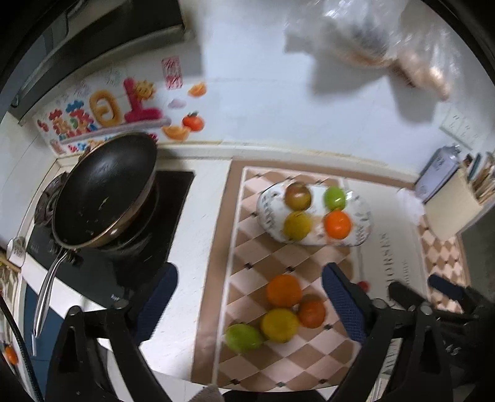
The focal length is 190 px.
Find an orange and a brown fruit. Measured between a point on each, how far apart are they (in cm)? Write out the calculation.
Orange: pixel (337, 224), depth ≈ 35.6 cm
Brown fruit: pixel (297, 195), depth ≈ 38.7 cm
Gap in the image plane ≈ 9.9 cm
Depth gap = 38.7 − 35.6 = 3.1 cm
Total distance = √(gap in the image plane² + depth gap²) = √(9.9² + 3.1²) = 10.4 cm
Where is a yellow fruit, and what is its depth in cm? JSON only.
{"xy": [279, 324], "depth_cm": 25.7}
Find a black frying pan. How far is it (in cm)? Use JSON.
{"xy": [105, 192], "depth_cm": 38.8}
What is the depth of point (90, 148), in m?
0.475
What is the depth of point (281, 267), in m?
0.365
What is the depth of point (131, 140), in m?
0.380
